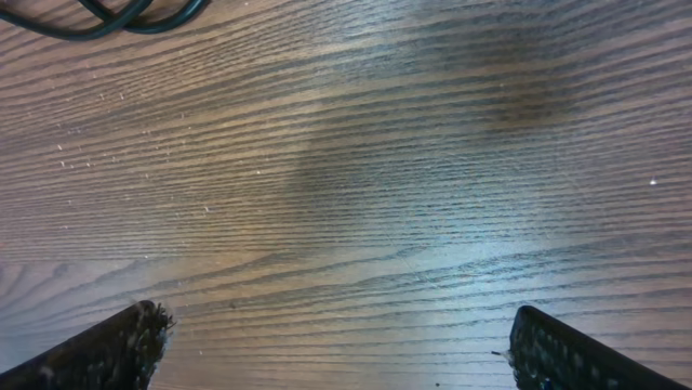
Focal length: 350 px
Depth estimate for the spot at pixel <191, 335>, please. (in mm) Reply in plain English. The camera is separated from the spot at pixel <191, 335> by 246 mm.
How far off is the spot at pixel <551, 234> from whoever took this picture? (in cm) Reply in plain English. The spot at pixel <551, 234> appears at a camera distance of 14.5 cm.
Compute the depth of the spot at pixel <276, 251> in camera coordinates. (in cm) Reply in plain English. The spot at pixel <276, 251> lies at roughly 19.1 cm from the camera.
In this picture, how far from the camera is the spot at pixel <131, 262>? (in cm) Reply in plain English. From where the picture was taken, the spot at pixel <131, 262> is about 23.1 cm away.
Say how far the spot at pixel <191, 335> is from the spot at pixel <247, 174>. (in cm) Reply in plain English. Taking depth into account, the spot at pixel <191, 335> and the spot at pixel <247, 174> are 14.3 cm apart.
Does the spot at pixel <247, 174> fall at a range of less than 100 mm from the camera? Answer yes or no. No.
